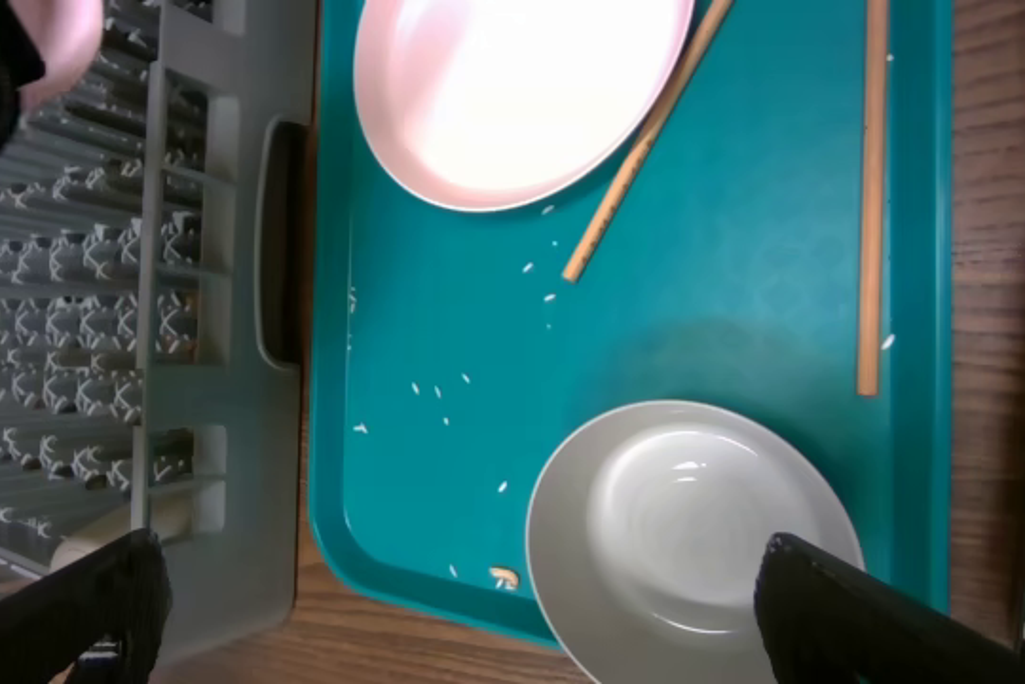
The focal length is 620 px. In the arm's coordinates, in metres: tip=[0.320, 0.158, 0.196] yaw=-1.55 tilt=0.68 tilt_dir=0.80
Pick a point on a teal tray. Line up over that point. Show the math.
Teal tray: pixel (707, 312)
Going straight down, the gripper lands at: (686, 438)
Gap right in the image ≈ 0.007 m
Gap up in the image ≈ 0.055 m
Image right, in the arm's axes = (cos(yaw), sin(yaw)) = (cos(-1.55), sin(-1.55)) = (0.021, -1.000)
Image up, in the arm's axes = (-sin(yaw), cos(yaw)) = (1.000, 0.021)
Move = gap right · image right + gap up · image up = 0.007 · (0.021, -1.000) + 0.055 · (1.000, 0.021) = (0.055, -0.006) m
Target = tip + move = (0.320, 0.158) + (0.055, -0.006) = (0.375, 0.152) m
Distance to move = √(0.055² + (-0.006)²) = 0.055 m
Lined up already (within 0.02 m)? 0.055 ≥ 0.02, so no
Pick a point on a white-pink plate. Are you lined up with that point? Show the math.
White-pink plate: pixel (509, 86)
Going straight down, the gripper lands at: (686, 438)
Gap right in the image ≈ -0.087 m
Gap up in the image ≈ 0.175 m
Image right, in the arm's axes = (cos(yaw), sin(yaw)) = (cos(-1.55), sin(-1.55)) = (0.021, -1.000)
Image up, in the arm's axes = (-sin(yaw), cos(yaw)) = (1.000, 0.021)
Move = gap right · image right + gap up · image up = -0.087 · (0.021, -1.000) + 0.175 · (1.000, 0.021) = (0.173, 0.091) m
Target = tip + move = (0.320, 0.158) + (0.173, 0.091) = (0.493, 0.249) m
Distance to move = √(0.173² + 0.091²) = 0.195 m
Lined up (within 0.02 m)? 0.195 ≥ 0.02, so no
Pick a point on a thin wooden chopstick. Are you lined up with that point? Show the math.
Thin wooden chopstick: pixel (644, 141)
Going straight down, the gripper lands at: (686, 438)
Gap right in the image ≈ -0.018 m
Gap up in the image ≈ 0.133 m
Image right, in the arm's axes = (cos(yaw), sin(yaw)) = (cos(-1.55), sin(-1.55)) = (0.021, -1.000)
Image up, in the arm's axes = (-sin(yaw), cos(yaw)) = (1.000, 0.021)
Move = gap right · image right + gap up · image up = -0.018 · (0.021, -1.000) + 0.133 · (1.000, 0.021) = (0.133, 0.021) m
Target = tip + move = (0.320, 0.158) + (0.133, 0.021) = (0.453, 0.179) m
Distance to move = √(0.133² + 0.021²) = 0.135 m
Lined up (within 0.02 m)? 0.135 ≥ 0.02, so no
